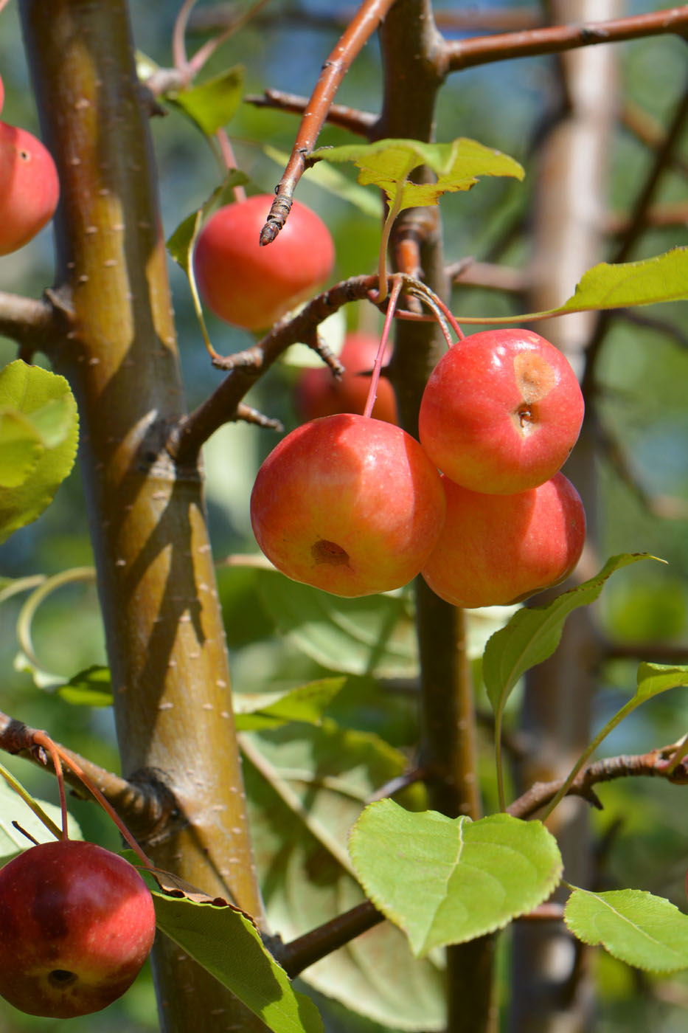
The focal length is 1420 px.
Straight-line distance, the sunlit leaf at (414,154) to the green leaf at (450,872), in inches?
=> 5.2
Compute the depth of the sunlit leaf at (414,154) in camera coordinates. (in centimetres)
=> 26.1
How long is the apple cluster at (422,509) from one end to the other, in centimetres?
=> 7.1
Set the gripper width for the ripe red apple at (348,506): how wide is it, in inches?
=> 1.6
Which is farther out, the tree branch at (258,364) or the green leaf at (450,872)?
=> tree branch
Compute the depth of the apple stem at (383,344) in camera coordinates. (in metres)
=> 0.295
